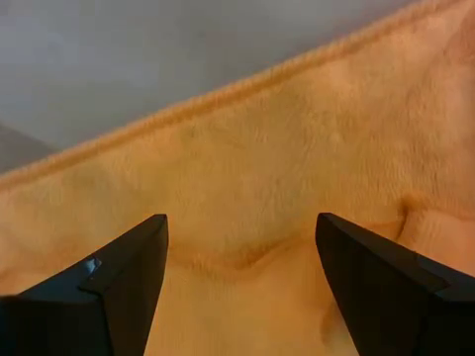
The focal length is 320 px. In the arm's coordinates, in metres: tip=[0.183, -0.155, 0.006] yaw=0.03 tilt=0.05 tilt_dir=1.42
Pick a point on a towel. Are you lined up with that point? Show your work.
Towel: at (343, 110)
Spot straight below the gripper: (248, 217)
Offset right in the picture ≈ 0.033 m
Offset up in the picture ≈ 0.039 m
Picture right, in the arm's axes = (cos(yaw), sin(yaw)) = (cos(0.03), sin(0.03)) = (1.000, 0.030)
Picture up, in the arm's axes = (-sin(yaw), cos(yaw)) = (-0.030, 1.000)
Move = offset right × picture right + offset up × picture up = 0.033 × (1.000, 0.030) + 0.039 × (-0.030, 1.000) = (0.032, 0.040) m
Goal = tip + move = (0.183, -0.155) + (0.032, 0.040) = (0.215, -0.115) m
Length of the move = √(0.032² + 0.040²) = 0.051 m
Lined up (within 0.02 m)? 0.051 ≥ 0.02, so no
